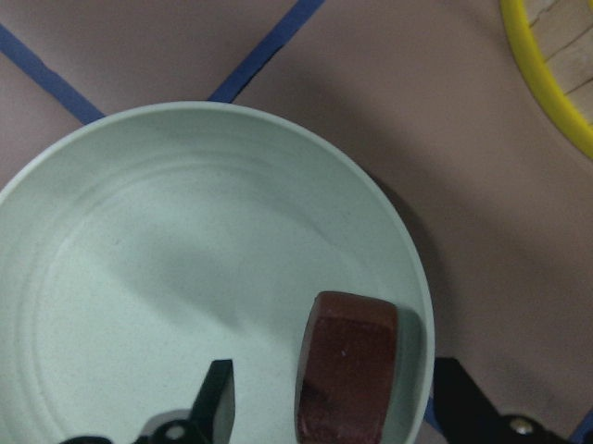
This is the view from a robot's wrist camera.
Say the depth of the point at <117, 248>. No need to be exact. 20 cm.
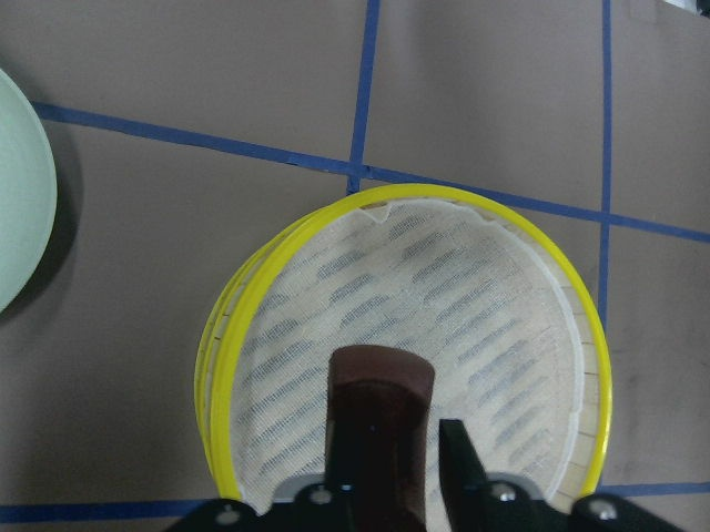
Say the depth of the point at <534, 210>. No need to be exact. 44 cm.
